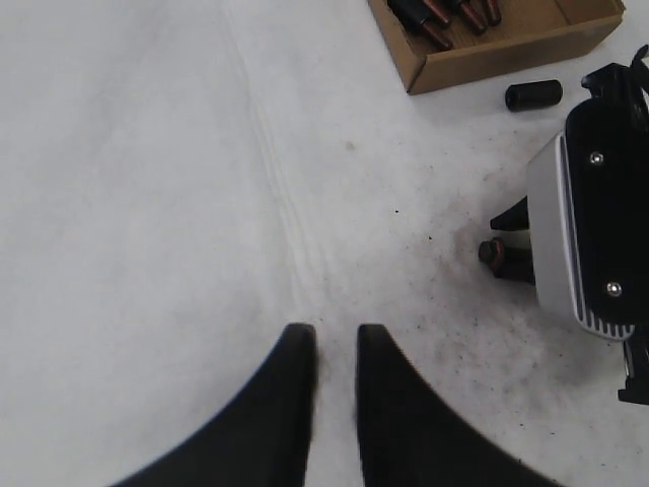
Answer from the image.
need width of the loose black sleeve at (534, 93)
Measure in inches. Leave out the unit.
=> 0.8
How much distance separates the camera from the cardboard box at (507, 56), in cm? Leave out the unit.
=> 34.6
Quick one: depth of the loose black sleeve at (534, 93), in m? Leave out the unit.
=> 0.347
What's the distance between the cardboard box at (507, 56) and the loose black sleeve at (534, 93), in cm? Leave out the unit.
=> 3.2
